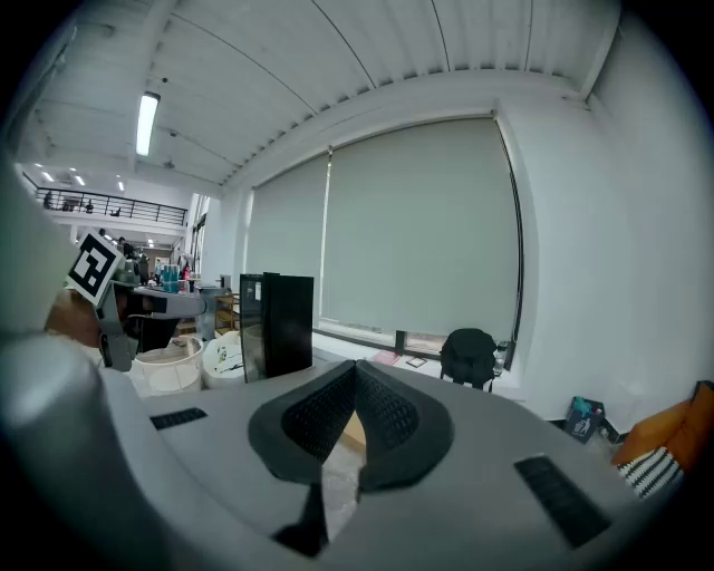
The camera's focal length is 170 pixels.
Question: Compute the norm of the vector from the point at (x=443, y=297) to the point at (x=380, y=216).
A) 0.51 m
B) 0.84 m
Answer: B) 0.84 m

Question: What is the true 3D distance from the point at (x=435, y=241) to the point at (x=386, y=297)?
A) 1.07 m
B) 0.18 m
C) 0.59 m
D) 0.33 m
Answer: C) 0.59 m

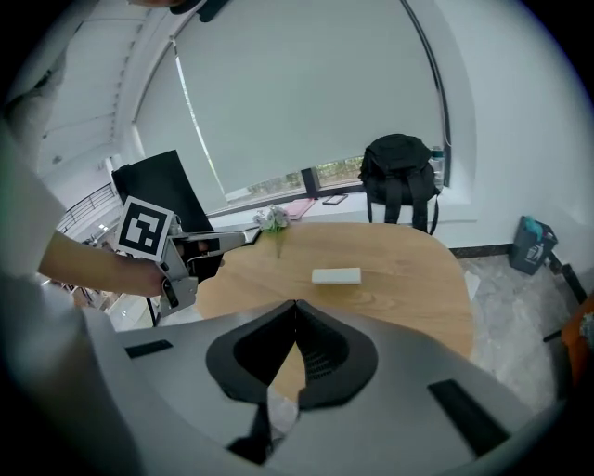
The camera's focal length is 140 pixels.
Question: Compute the norm of the vector from the point at (x=192, y=134) to the point at (x=358, y=239).
A) 0.87 m
B) 2.96 m
C) 1.60 m
Answer: C) 1.60 m

Question: What is the true 3D distance from the point at (x=420, y=271) to the point at (x=354, y=248)?
A) 0.18 m
B) 0.37 m
C) 0.80 m
Answer: A) 0.18 m

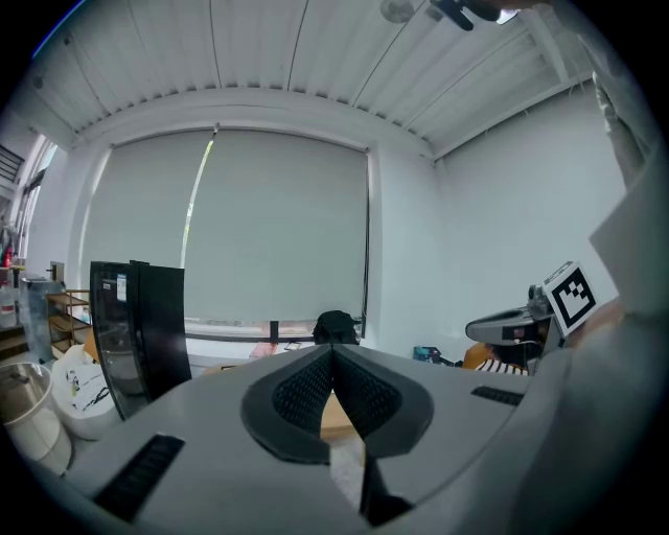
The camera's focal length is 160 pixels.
Question: Compute the norm of the vector from the point at (x=329, y=281) to the point at (x=264, y=173).
A) 1.20 m
B) 0.76 m
Answer: A) 1.20 m

Question: What is the true 3D distance from the point at (x=359, y=164) to the point at (x=377, y=405)?
A) 0.36 m
B) 1.15 m
C) 2.05 m
D) 0.64 m
Answer: C) 2.05 m

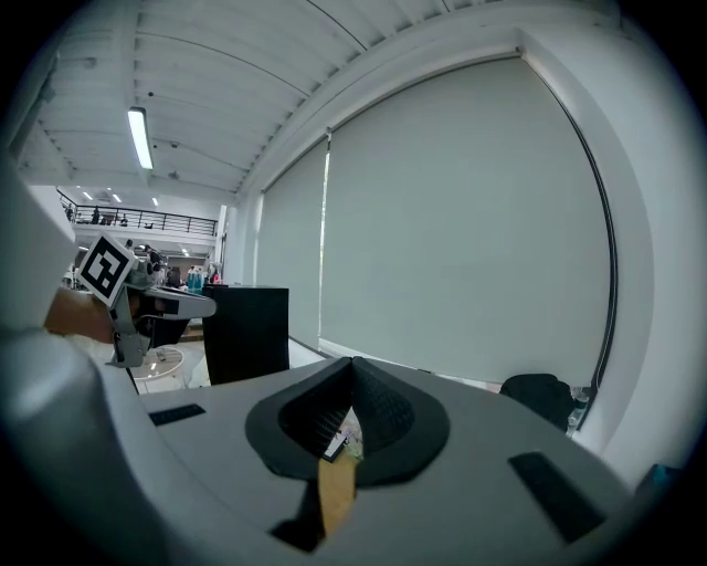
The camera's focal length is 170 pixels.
Question: Compute the norm of the vector from the point at (x=344, y=293) to the point at (x=204, y=216).
A) 3.48 m
B) 12.26 m
C) 1.85 m
D) 6.53 m
Answer: D) 6.53 m

Question: What is the true 3D distance from the point at (x=296, y=238) to the point at (x=428, y=320)?
A) 1.37 m
B) 0.83 m
C) 2.26 m
Answer: A) 1.37 m

